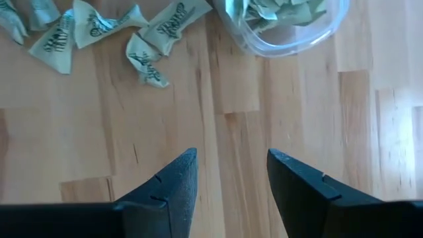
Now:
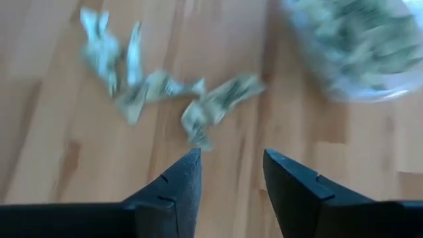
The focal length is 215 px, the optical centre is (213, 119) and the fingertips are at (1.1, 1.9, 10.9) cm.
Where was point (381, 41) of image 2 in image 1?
out of view
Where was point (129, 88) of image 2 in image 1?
[44, 32]
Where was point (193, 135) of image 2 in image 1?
[144, 71]
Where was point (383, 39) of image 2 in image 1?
out of view
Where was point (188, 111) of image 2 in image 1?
[131, 46]
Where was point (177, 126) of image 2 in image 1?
[122, 66]
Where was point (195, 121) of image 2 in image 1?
[142, 56]
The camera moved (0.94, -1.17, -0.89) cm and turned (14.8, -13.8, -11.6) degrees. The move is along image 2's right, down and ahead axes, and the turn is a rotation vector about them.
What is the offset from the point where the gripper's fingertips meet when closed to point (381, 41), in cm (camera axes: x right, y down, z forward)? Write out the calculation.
Match in image 1: out of view, so can't triangulate
Depth by eye ≈ 16.7 cm
Right of the camera ≈ 13.3 cm
Down from the camera ≈ -6.2 cm
From the fingertips = (right, down, depth) − fingertips = (13.3, -6.2, 16.7) − (1.1, 1.9, 10.9) = (12.2, -8.1, 5.8) cm
Between the fingers? no
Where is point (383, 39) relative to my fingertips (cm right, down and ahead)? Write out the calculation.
Match in image 1: out of view, so can't triangulate
Depth by eye ≈ 16.7 cm
Right of the camera ≈ 13.4 cm
Down from the camera ≈ -6.4 cm
From the fingertips = (right, down, depth) − fingertips = (13.4, -6.4, 16.7) − (1.1, 1.9, 10.9) = (12.3, -8.3, 5.8) cm
Between the fingers? no
